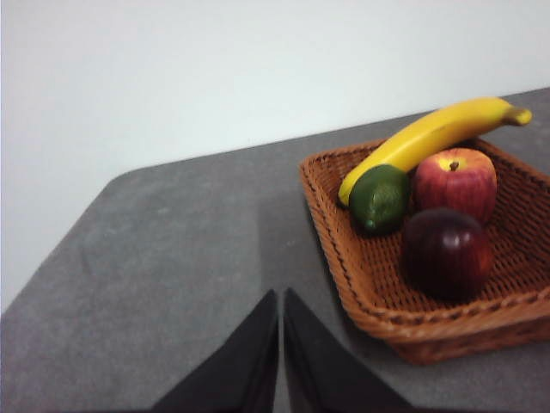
How far does the camera sit from the spot at pixel 29,348? A rough figure will do. Reply in plain English.
The spot at pixel 29,348 sits about 34 centimetres away.
Which is farther away in this picture, the spot at pixel 180,134 or the spot at pixel 491,106? Reply in plain English.
The more distant is the spot at pixel 180,134.
closer one? the spot at pixel 68,298 / the spot at pixel 241,186
Reply in plain English.
The spot at pixel 68,298 is the nearer one.
Tell me the distance between the spot at pixel 180,134 and the spot at pixel 29,348. A rough figure will do. Reply in plain English.
About 45 centimetres.
Can you tell me whether the spot at pixel 288,283 or the spot at pixel 378,57 is closer to the camera? Reply in plain English.
Looks like the spot at pixel 288,283.
I'd like to know the distance between the spot at pixel 491,106 and the spot at pixel 288,283. A rough figure will do. Reply in plain English.
The distance is about 26 centimetres.
